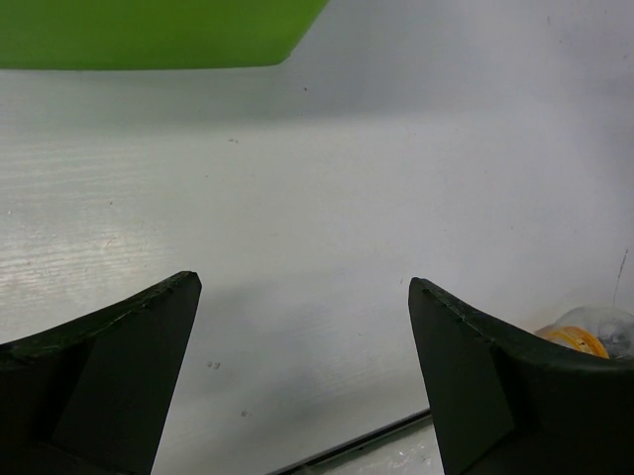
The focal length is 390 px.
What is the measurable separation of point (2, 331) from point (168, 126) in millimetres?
160

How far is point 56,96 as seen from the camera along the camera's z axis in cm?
24.4

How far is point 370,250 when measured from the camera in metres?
0.321

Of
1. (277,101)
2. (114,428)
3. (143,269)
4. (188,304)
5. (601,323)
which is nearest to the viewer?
(114,428)

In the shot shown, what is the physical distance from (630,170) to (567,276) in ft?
0.633

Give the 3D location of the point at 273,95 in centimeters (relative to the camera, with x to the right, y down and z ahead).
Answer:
(-3.4, -11.4, 30.3)

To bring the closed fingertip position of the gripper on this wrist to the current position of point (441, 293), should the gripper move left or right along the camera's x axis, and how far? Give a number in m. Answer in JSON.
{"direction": "right", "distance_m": 0.045}

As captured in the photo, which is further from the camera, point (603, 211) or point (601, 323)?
point (603, 211)

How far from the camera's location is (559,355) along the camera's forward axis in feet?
0.242

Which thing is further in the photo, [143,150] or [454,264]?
[454,264]

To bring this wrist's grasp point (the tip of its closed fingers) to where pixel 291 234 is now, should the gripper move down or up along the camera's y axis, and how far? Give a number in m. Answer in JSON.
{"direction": "up", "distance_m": 0.022}

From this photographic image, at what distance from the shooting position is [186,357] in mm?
256

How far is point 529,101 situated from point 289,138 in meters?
0.290

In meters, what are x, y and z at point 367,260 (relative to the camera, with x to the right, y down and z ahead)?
(0.041, 0.016, 0.319)

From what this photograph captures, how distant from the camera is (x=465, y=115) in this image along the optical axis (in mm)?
382

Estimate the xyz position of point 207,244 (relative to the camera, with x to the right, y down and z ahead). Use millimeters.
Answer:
(-76, 3, 270)

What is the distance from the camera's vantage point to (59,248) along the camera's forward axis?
235 mm

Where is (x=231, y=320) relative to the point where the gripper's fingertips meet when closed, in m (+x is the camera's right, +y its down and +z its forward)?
(-0.054, 0.038, 0.121)

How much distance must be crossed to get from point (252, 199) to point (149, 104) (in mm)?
95

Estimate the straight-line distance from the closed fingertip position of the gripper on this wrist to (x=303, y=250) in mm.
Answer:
149

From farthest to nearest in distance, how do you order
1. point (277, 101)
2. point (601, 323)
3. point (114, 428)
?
point (601, 323) > point (277, 101) > point (114, 428)

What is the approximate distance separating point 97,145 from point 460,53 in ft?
1.126

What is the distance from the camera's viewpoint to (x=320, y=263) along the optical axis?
0.302m

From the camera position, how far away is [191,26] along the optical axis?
0.755 ft

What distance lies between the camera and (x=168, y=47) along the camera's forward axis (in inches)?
9.73

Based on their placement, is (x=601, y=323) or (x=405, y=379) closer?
(x=405, y=379)

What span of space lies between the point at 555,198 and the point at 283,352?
34.1cm
